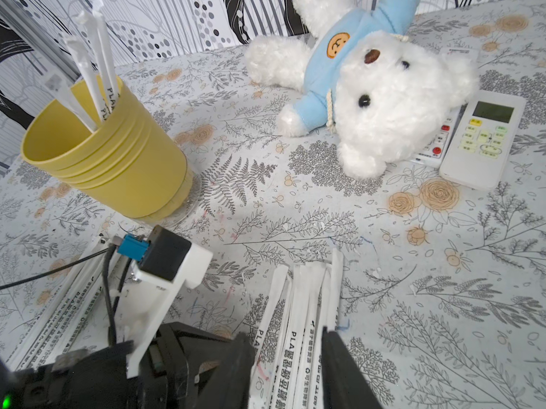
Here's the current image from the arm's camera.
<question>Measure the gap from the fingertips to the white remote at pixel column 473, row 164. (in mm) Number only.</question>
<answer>279</answer>
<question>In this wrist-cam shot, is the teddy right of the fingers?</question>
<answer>Yes.</answer>
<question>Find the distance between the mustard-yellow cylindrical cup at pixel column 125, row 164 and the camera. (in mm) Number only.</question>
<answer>251</answer>
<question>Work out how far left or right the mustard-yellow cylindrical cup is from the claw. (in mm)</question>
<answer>left: 167</answer>
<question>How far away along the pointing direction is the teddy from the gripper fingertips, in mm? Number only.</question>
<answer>198</answer>
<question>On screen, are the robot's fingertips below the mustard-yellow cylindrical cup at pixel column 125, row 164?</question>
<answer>Yes.</answer>
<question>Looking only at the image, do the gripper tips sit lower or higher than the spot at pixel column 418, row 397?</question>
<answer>Higher.</answer>
